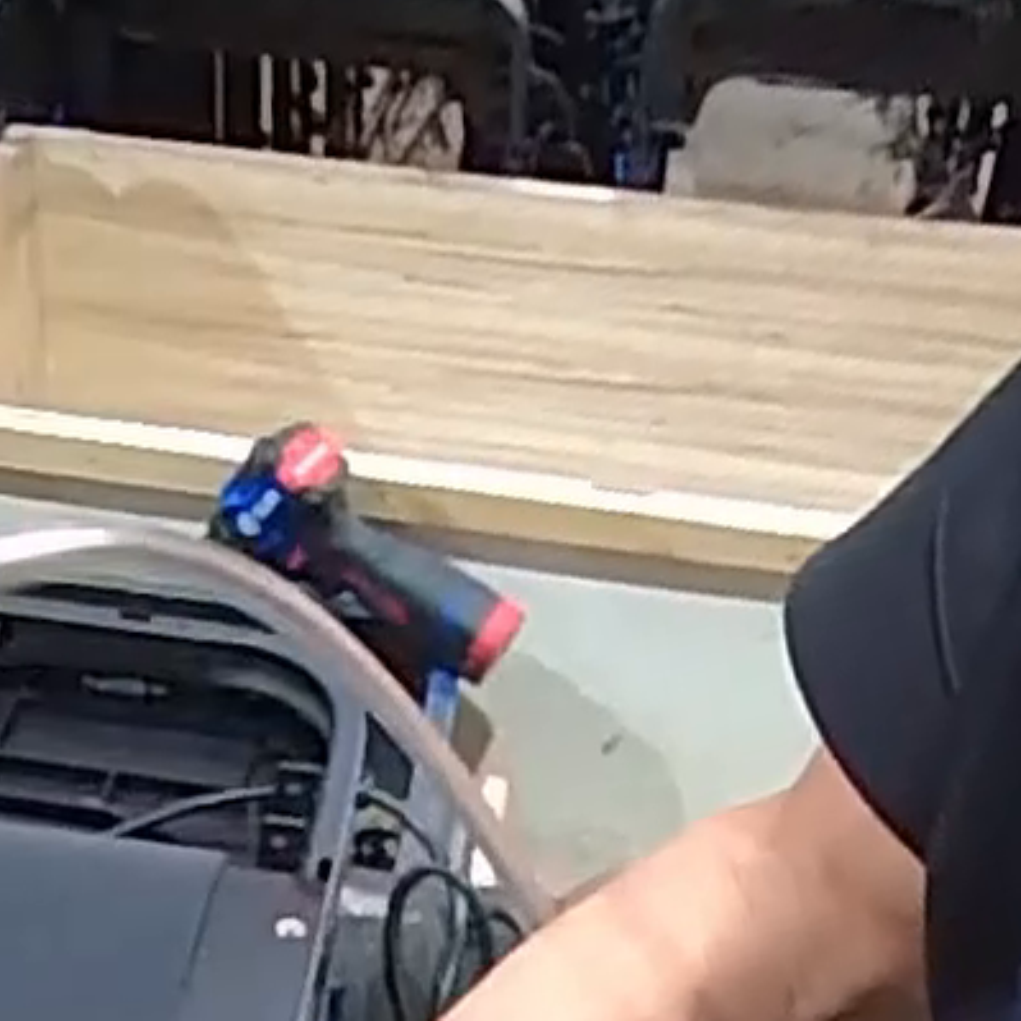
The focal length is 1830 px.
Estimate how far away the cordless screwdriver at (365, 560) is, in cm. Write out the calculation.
Opposite edges: (239, 464), (508, 646)
True span parallel to the image plane: about 20.8 cm
Span in pixels = sqrt((508 - 239)^2 + (646 - 464)^2) = 325 px
Depth = focal length * true span / span in pixels = 1830 * 20.8 / 325 = 117.1 cm
